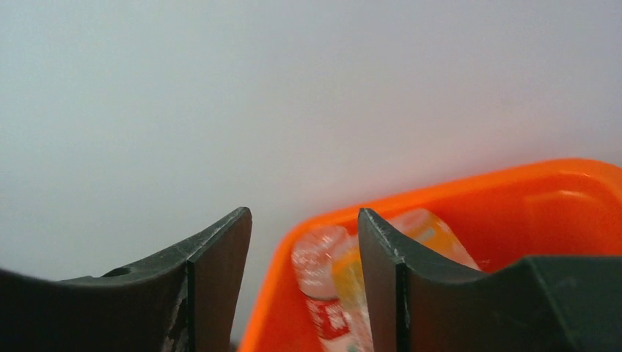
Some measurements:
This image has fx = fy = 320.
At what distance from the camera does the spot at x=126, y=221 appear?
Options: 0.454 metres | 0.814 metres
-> 0.454 metres
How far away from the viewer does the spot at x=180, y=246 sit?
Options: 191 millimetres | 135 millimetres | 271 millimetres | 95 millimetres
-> 95 millimetres
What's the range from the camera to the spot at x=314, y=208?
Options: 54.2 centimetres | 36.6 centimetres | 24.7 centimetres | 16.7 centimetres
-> 36.6 centimetres
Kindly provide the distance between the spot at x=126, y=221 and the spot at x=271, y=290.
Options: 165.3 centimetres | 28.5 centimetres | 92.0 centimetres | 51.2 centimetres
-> 28.5 centimetres
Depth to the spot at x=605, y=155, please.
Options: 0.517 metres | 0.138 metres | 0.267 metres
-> 0.267 metres
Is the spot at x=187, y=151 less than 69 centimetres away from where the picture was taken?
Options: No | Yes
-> Yes
